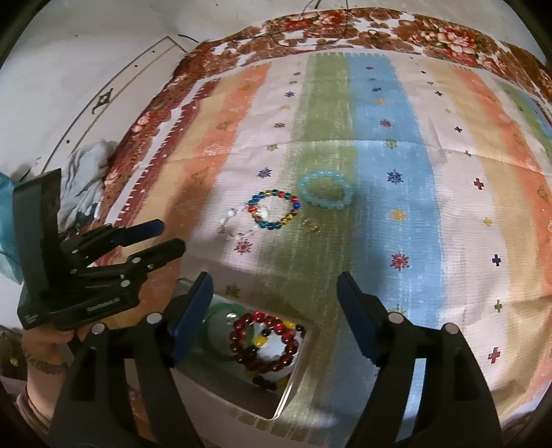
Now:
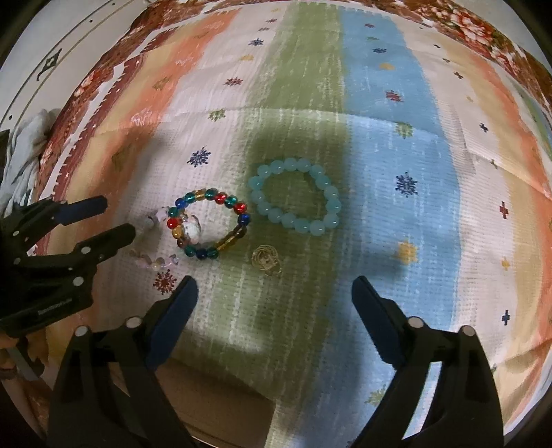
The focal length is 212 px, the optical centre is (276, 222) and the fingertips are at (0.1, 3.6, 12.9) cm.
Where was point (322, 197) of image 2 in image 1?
[342, 189]
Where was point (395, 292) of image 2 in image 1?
[392, 237]
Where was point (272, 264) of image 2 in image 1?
[315, 227]
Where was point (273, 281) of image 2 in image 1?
[316, 237]
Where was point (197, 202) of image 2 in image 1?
[265, 198]
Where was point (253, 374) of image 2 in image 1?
[304, 302]
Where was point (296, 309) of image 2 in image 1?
[331, 253]
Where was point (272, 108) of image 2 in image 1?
[307, 141]
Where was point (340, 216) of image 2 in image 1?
[353, 197]
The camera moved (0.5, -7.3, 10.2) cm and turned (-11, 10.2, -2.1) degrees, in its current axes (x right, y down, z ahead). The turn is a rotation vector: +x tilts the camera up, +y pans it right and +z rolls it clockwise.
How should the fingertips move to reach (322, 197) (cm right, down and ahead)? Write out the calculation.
Same point in image 1: (342, 189)
Lens distortion: small
Corrected for the turn = (342, 189) rotated by (11, -10.2, 2.1) degrees = (306, 149)
Shift in y = 149 - 197 = -48 px
Pixels from centre = 149 - 222 = -73 px
Depth = (focal length × move down - pixels from centre × move ahead) / shift = (212 × (-7.3) - (-73) × 10.2) / (-48) = (-1547.6 - (-744.6)) / (-48) = -803 / (-48) = 16.7 cm
Right of the camera = (x - centre x) × depth / focal length = (322 - 276) × 16.7 / 212 = 3.6 cm
Down from the camera = (y - centre y) × depth / focal length = (197 - 222) × 16.7 / 212 = -2.0 cm
From the fingertips = (right, down, depth) - fingertips = (3.6, -2.0, 16.7) - (0.1, 3.6, 12.9) = (3.5, -5.6, 3.8) cm
Is that point where the fingertips would close? no
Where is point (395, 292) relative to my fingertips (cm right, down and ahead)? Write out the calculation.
Same point in image 1: (392, 237)
Lens distortion: too large to triangulate
Estimated depth ≈ 13.3 cm
Right of the camera ≈ 8.9 cm
Down from the camera ≈ 5.1 cm
From the fingertips = (right, down, depth) - fingertips = (8.9, 5.1, 13.3) - (0.1, 3.6, 12.9) = (8.8, 1.5, 0.4) cm
Is that point where the fingertips would close? no
